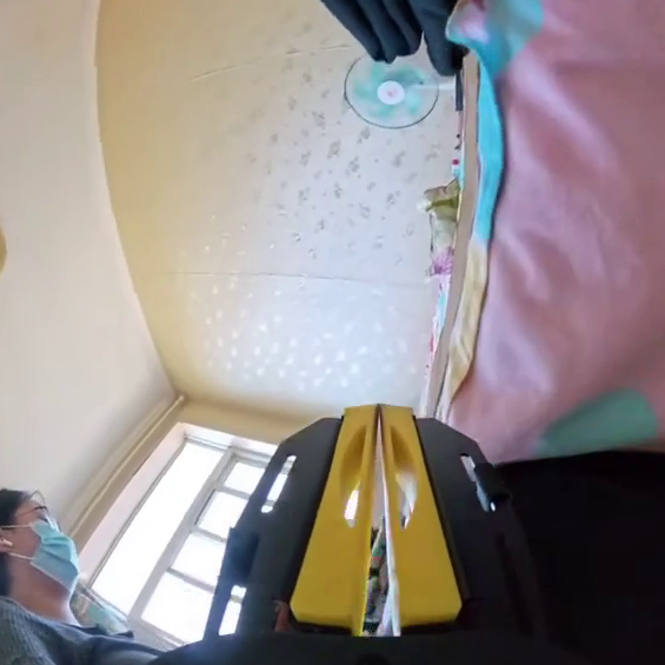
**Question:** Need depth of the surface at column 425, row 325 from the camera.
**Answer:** About 1.79m

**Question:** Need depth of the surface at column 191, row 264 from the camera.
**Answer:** About 2.08m

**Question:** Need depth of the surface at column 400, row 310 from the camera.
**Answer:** About 1.79m

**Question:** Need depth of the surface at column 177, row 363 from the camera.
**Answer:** About 2.62m

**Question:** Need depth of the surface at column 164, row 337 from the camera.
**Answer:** About 2.51m

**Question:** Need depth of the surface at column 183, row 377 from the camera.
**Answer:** About 2.70m

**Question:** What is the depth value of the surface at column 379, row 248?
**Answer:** About 1.66m

